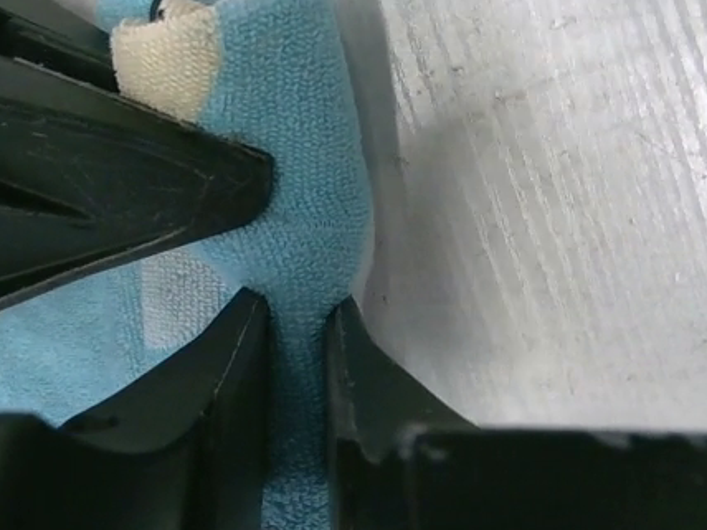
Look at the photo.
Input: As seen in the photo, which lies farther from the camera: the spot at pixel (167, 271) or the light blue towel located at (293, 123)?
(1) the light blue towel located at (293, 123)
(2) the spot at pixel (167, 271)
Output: 2
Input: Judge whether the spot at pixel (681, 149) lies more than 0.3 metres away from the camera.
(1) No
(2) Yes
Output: 1
